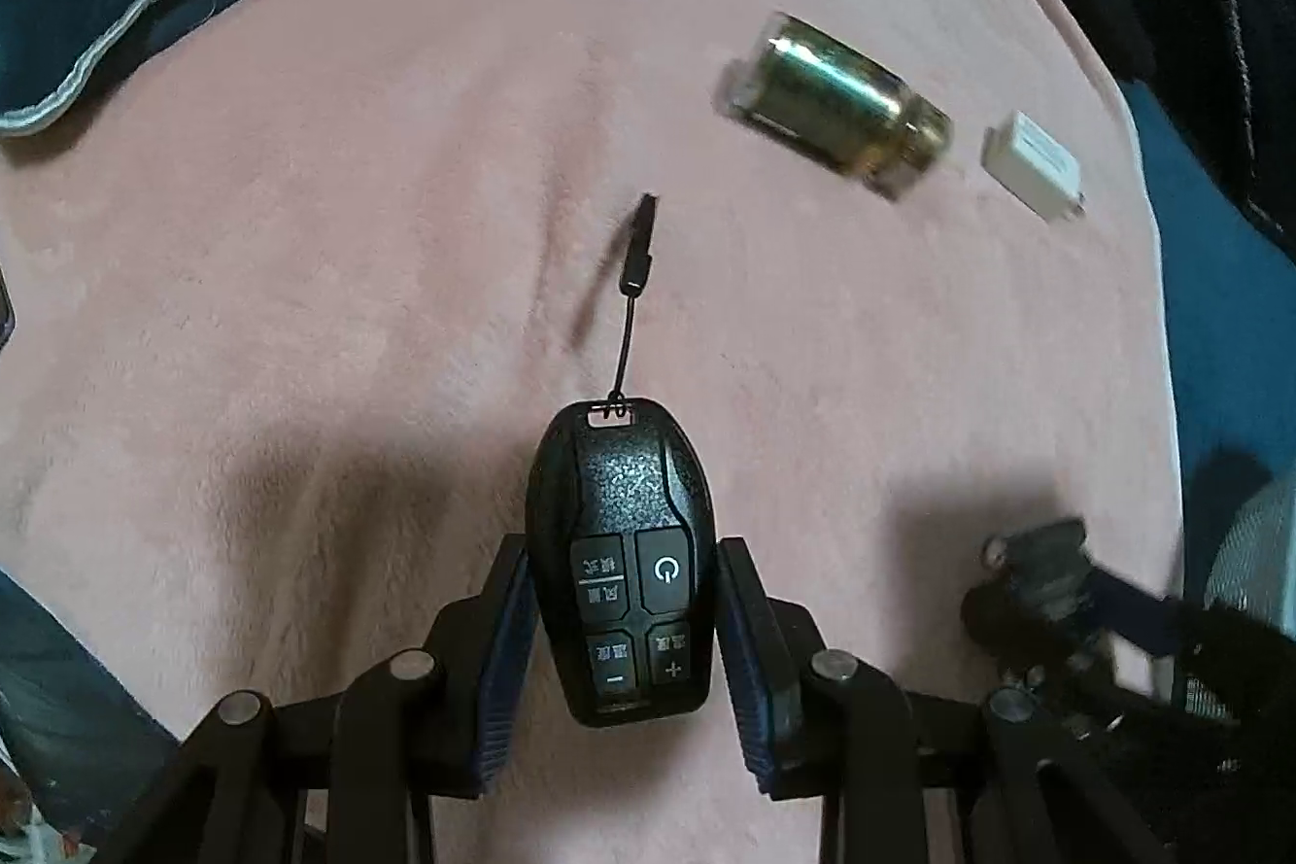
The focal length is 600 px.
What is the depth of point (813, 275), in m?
0.196
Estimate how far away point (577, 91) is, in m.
0.204
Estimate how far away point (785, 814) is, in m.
0.143
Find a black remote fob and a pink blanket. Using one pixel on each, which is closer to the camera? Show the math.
Black remote fob: at (621, 520), depth ≈ 10.6 cm
Pink blanket: at (313, 279), depth ≈ 16.2 cm
Depths: 10.6 < 16.2
Answer: black remote fob
